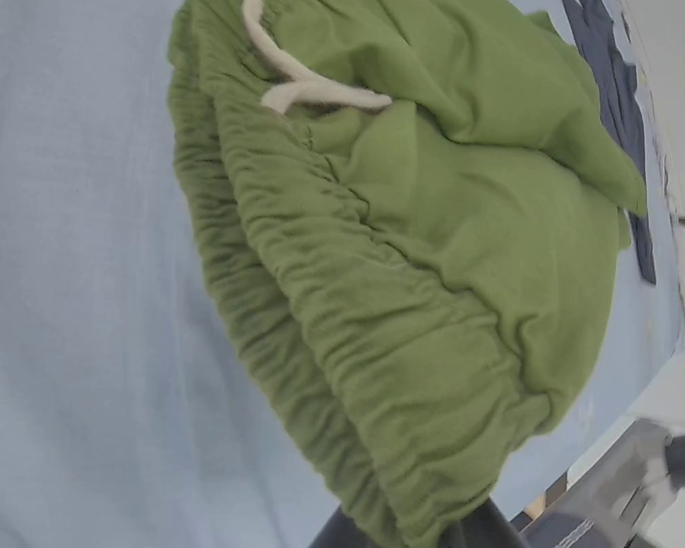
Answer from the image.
[INFO] distance camera to point (x=653, y=8): 655 mm.
[INFO] depth to point (x=521, y=479): 220 mm.
[INFO] spatial distance point (x=217, y=415) to point (x=165, y=126): 111 mm.
